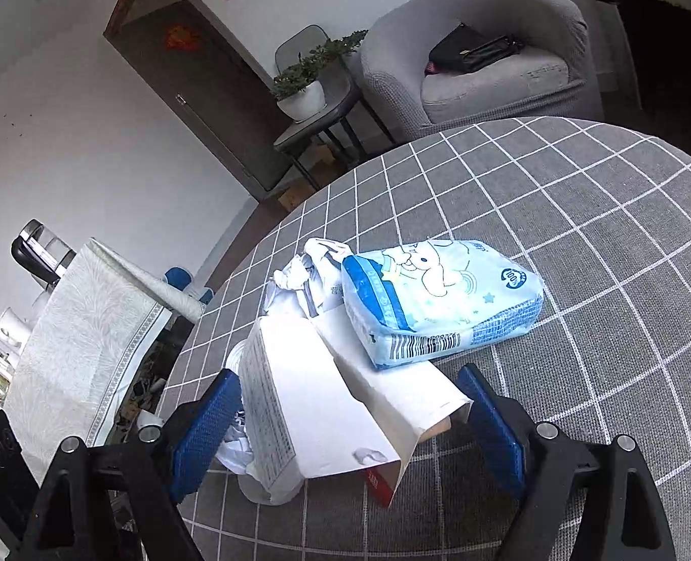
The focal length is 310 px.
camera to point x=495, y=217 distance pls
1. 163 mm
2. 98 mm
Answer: 1
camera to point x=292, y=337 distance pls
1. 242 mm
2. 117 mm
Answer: 2
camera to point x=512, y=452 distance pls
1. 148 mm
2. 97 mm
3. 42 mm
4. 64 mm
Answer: 4
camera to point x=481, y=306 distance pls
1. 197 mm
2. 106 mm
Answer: 2
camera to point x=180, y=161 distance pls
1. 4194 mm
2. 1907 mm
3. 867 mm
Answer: 2
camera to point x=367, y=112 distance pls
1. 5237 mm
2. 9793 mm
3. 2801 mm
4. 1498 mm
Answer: 4
